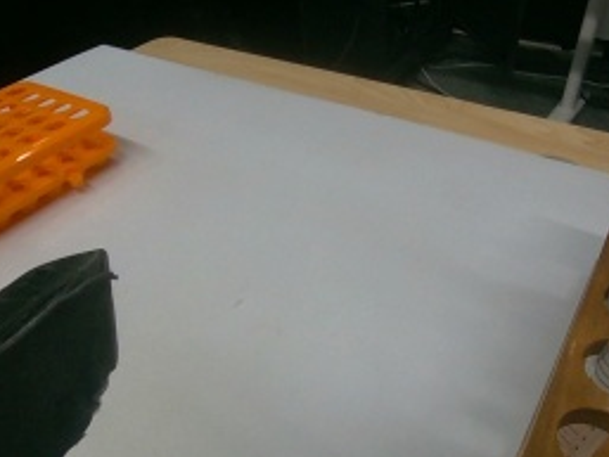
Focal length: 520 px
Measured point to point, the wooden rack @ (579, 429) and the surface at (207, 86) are 47.6 centimeters apart.
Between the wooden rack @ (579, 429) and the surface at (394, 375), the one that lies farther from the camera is the surface at (394, 375).
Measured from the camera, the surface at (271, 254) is 33.4 centimeters away.
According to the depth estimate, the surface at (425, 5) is 185.9 centimeters from the camera.
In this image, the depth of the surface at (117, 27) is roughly 131.7 centimeters.
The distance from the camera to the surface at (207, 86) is 53.7 centimeters.
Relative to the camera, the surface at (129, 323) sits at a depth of 29.8 centimeters.
